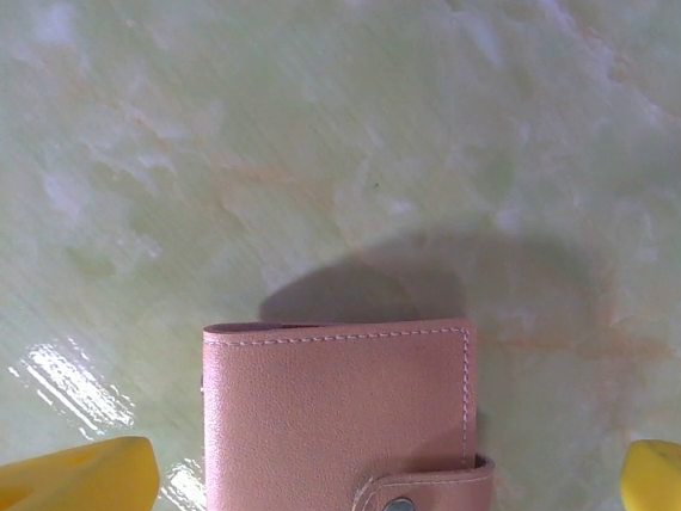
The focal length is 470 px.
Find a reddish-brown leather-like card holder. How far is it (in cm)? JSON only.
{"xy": [347, 468], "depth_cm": 12.6}
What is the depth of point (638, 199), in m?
0.159
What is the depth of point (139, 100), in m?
0.121
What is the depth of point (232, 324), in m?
0.130
